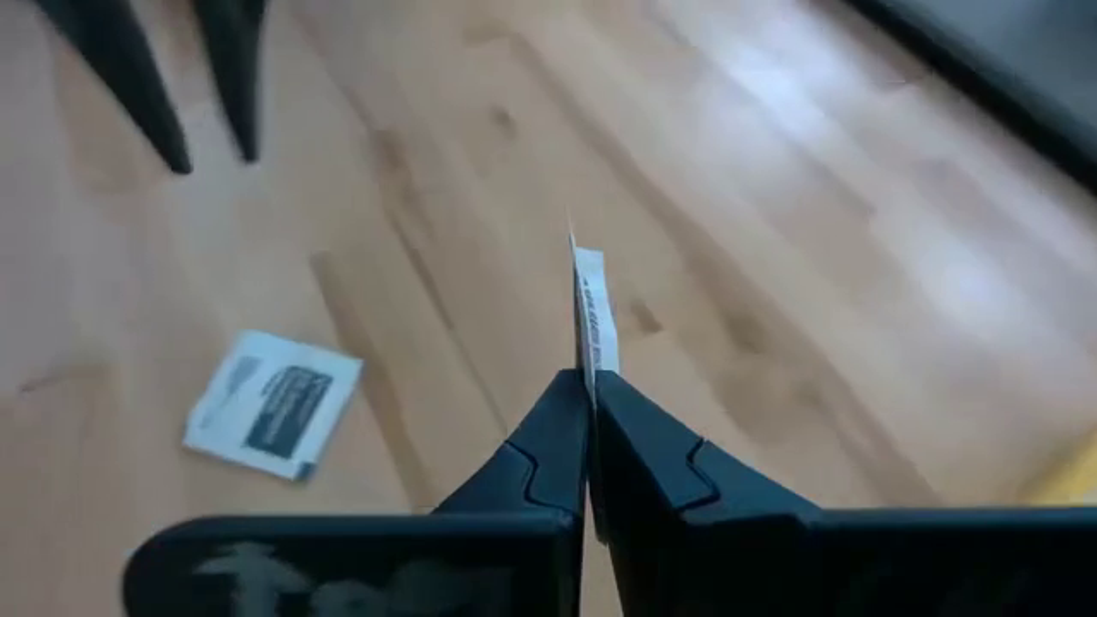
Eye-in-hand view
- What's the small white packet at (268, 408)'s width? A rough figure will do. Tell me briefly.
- 57 millimetres, roughly.
